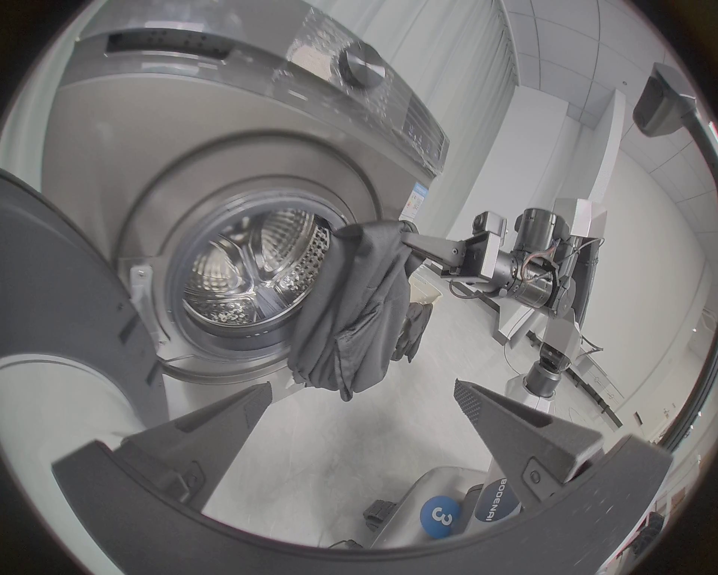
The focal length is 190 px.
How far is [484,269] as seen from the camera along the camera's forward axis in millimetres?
188

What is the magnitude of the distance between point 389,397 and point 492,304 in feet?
7.856

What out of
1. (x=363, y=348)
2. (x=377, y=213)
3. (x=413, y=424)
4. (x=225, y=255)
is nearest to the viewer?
(x=363, y=348)

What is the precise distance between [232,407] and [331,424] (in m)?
0.662

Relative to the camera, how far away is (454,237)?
91.19 inches

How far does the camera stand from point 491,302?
93.10 inches

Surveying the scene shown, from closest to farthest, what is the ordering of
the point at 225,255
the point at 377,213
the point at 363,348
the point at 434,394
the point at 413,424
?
the point at 363,348
the point at 377,213
the point at 225,255
the point at 413,424
the point at 434,394

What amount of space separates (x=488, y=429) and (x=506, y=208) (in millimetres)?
2735

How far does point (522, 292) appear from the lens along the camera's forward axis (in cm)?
22.3

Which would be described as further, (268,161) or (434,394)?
(434,394)

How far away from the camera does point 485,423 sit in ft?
0.212

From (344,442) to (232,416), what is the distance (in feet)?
2.171

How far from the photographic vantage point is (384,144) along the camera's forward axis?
0.247 metres

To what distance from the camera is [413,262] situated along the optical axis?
233 mm

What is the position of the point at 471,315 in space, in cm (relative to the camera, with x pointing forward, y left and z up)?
(187.3, -119.6, -31.0)

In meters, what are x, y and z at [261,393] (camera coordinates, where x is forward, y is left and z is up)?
(0.088, 0.051, -0.057)

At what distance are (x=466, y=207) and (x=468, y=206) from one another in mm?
24

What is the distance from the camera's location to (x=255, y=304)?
23.68 inches

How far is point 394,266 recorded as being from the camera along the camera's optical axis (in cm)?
22.4

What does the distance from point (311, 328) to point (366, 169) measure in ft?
0.803

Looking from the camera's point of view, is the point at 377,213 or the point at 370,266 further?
the point at 377,213

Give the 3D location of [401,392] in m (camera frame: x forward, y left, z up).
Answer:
(0.792, -0.193, -0.474)

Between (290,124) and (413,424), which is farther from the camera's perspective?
(413,424)
